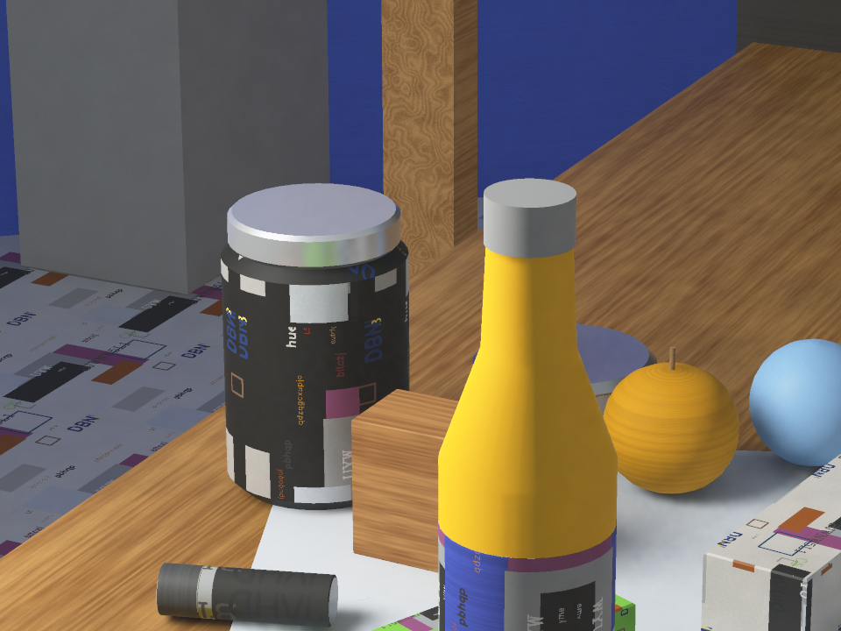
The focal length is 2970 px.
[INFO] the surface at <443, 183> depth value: 2.7 meters
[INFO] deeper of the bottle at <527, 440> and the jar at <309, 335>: the jar
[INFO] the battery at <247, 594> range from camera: 1.2 meters
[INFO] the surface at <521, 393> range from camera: 1.0 meters
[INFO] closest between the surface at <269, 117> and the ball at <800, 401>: the ball at <800, 401>
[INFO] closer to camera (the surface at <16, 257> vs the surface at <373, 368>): the surface at <373, 368>
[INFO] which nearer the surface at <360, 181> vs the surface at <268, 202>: the surface at <268, 202>
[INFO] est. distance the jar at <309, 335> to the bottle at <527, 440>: 0.3 meters
